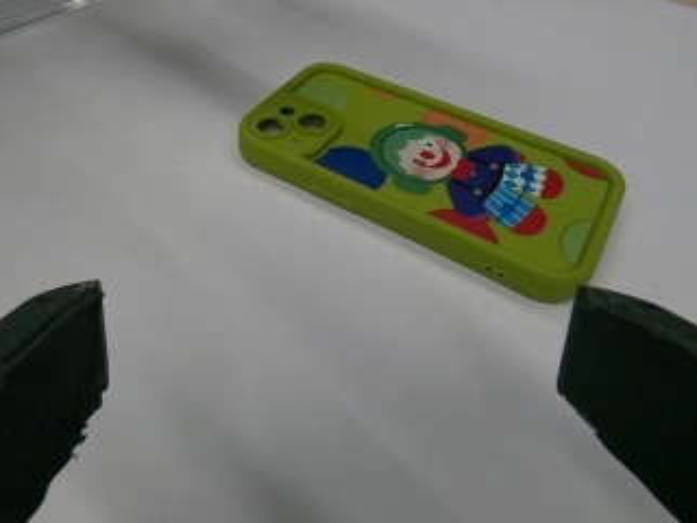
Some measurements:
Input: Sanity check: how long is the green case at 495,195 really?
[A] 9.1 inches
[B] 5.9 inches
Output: [B]
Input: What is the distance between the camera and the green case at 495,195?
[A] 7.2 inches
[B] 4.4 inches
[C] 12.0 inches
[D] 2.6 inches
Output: [A]
